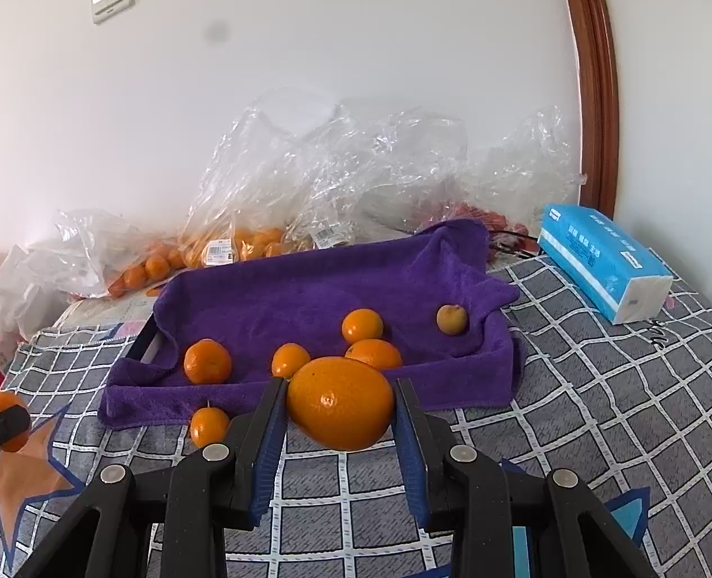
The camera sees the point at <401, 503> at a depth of 17 cm.
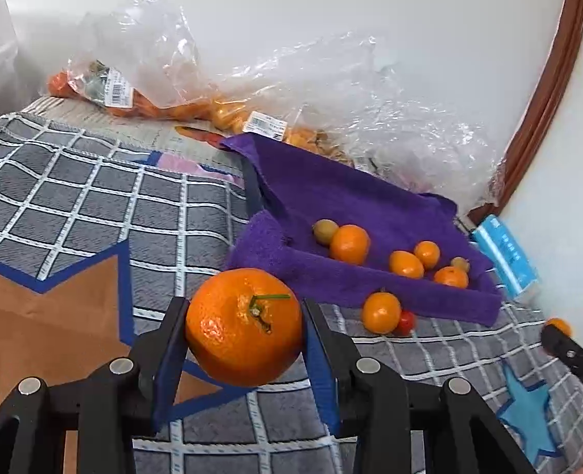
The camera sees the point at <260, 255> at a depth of 21 cm.
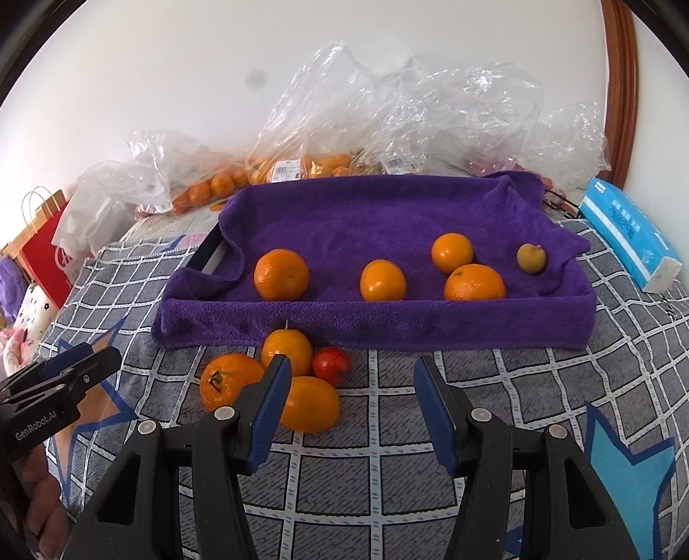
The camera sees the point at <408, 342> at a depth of 16 cm.
